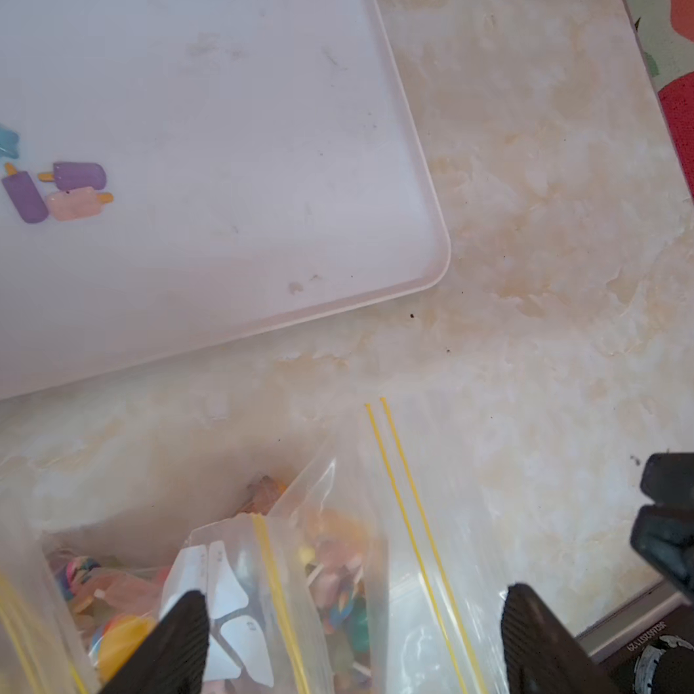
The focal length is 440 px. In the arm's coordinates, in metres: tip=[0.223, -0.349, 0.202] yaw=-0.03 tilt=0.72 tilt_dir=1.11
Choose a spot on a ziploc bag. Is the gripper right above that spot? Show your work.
Ziploc bag: at (245, 673)
Spot straight below the gripper: (242, 498)
Gap right in the image ≈ -0.007 m
Gap up in the image ≈ -0.054 m
Image right, in the arm's axes = (cos(yaw), sin(yaw)) = (cos(-0.03), sin(-0.03)) = (1.000, -0.030)
Image up, in the arm's axes = (-sin(yaw), cos(yaw)) = (0.030, 1.000)
Move = gap right · image right + gap up · image up = -0.007 · (1.000, -0.030) + (-0.054) · (0.030, 1.000) = (-0.009, -0.054) m
Target = tip + move = (0.223, -0.349) + (-0.009, -0.054) = (0.214, -0.403) m
Length of the move = √((-0.009)² + (-0.054)²) = 0.055 m
Lined up (within 0.02 m)? 0.055 ≥ 0.02, so no
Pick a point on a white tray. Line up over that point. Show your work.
White tray: at (219, 83)
Spot straight below the gripper: (242, 498)
Gap right in the image ≈ -0.027 m
Gap up in the image ≈ 0.263 m
Image right, in the arm's axes = (cos(yaw), sin(yaw)) = (cos(-0.03), sin(-0.03)) = (1.000, -0.030)
Image up, in the arm's axes = (-sin(yaw), cos(yaw)) = (0.030, 1.000)
Move = gap right · image right + gap up · image up = -0.027 · (1.000, -0.030) + 0.263 · (0.030, 1.000) = (-0.019, 0.264) m
Target = tip + move = (0.223, -0.349) + (-0.019, 0.264) = (0.204, -0.085) m
Length of the move = √((-0.019)² + 0.264²) = 0.265 m
Lined up before the move (within 0.02 m)? 0.265 ≥ 0.02, so no
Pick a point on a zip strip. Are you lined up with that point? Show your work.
Zip strip: at (367, 403)
Spot straight below the gripper: (242, 498)
Gap right in the image ≈ 0.083 m
Gap up in the image ≈ 0.058 m
Image right, in the arm's axes = (cos(yaw), sin(yaw)) = (cos(-0.03), sin(-0.03)) = (1.000, -0.030)
Image up, in the arm's axes = (-sin(yaw), cos(yaw)) = (0.030, 1.000)
Move = gap right · image right + gap up · image up = 0.083 · (1.000, -0.030) + 0.058 · (0.030, 1.000) = (0.085, 0.056) m
Target = tip + move = (0.223, -0.349) + (0.085, 0.056) = (0.308, -0.293) m
Length of the move = √(0.085² + 0.056²) = 0.102 m
Lined up (within 0.02 m)? 0.102 ≥ 0.02, so no
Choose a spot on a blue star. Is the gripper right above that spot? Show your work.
Blue star: at (0, 141)
Spot straight below the gripper: (242, 498)
Gap right in the image ≈ -0.147 m
Gap up in the image ≈ 0.196 m
Image right, in the arm's axes = (cos(yaw), sin(yaw)) = (cos(-0.03), sin(-0.03)) = (1.000, -0.030)
Image up, in the arm's axes = (-sin(yaw), cos(yaw)) = (0.030, 1.000)
Move = gap right · image right + gap up · image up = -0.147 · (1.000, -0.030) + 0.196 · (0.030, 1.000) = (-0.141, 0.200) m
Target = tip + move = (0.223, -0.349) + (-0.141, 0.200) = (0.082, -0.149) m
Length of the move = √((-0.141)² + 0.200²) = 0.245 m
Lined up (within 0.02 m)? 0.245 ≥ 0.02, so no
